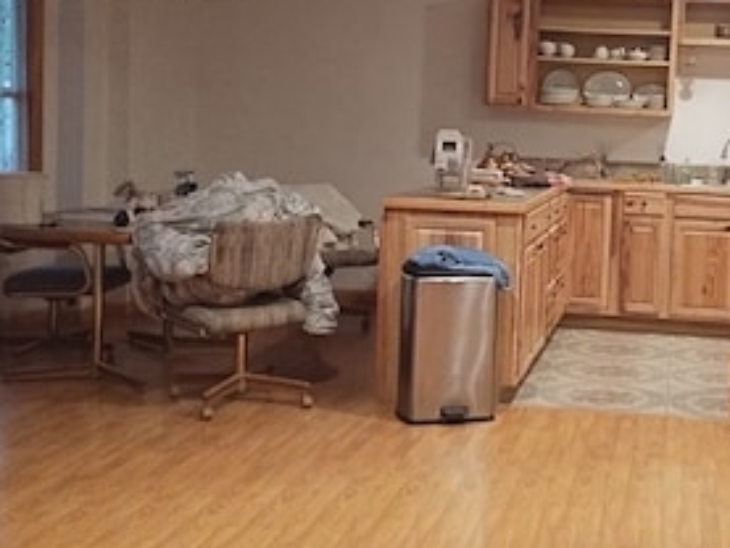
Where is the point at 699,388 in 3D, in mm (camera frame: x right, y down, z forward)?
(1685, 586, 5260)

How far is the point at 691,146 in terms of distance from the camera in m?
6.83

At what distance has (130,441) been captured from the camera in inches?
177

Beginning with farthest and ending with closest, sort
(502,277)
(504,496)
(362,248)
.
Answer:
(362,248) → (502,277) → (504,496)

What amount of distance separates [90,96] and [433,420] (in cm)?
322

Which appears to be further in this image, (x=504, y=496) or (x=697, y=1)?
(x=697, y=1)

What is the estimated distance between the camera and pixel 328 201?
6.42 m

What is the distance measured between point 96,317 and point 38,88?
6.16 feet

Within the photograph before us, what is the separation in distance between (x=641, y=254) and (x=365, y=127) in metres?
2.12

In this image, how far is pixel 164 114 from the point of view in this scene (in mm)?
7332

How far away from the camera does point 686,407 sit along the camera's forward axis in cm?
493

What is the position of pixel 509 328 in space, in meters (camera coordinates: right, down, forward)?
(0.67, 0.25, 4.94)

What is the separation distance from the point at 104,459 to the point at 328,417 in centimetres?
96

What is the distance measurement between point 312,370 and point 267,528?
6.84ft

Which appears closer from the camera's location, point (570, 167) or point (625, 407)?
point (625, 407)

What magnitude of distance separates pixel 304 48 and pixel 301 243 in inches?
116

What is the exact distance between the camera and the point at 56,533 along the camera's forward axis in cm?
355

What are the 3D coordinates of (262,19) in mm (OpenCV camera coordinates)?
(-687, -1736, 7384)

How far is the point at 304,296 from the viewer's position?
4947mm

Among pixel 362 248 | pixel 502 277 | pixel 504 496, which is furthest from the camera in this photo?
pixel 362 248

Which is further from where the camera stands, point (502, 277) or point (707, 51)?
point (707, 51)

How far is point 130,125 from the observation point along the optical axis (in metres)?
6.95

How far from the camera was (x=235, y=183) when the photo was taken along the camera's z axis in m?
4.80
